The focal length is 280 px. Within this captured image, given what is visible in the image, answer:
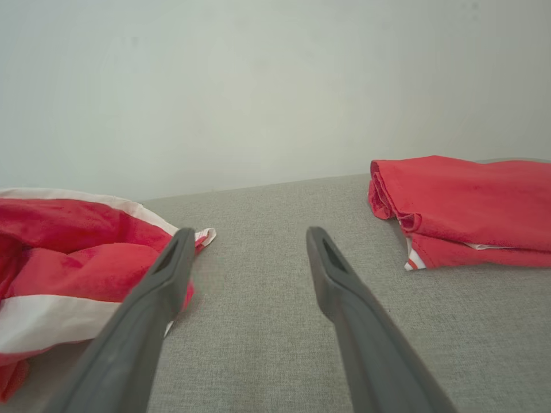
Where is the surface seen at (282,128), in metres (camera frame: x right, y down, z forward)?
(0.012, -0.142, 0.519)

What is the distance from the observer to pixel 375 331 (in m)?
0.070

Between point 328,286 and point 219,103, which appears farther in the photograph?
point 219,103

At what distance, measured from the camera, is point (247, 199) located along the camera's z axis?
37.0cm

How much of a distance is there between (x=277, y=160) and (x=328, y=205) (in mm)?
250

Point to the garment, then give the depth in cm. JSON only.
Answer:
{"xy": [37, 275], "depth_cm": 17.8}

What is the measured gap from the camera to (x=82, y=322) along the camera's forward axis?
0.174 meters

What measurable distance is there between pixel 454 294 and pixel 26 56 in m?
0.728

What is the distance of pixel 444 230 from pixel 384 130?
1.124 ft

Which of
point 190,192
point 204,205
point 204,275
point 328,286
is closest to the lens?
point 328,286

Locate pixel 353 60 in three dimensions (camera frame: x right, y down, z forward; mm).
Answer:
(126, -235, 460)

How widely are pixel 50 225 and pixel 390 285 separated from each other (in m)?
0.263

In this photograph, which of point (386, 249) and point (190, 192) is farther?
point (190, 192)

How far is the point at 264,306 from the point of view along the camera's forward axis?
0.691ft

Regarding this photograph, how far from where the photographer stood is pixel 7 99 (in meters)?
0.518

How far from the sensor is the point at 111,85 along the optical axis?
1.626ft

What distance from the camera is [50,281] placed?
176 mm

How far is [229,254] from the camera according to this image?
0.875 feet
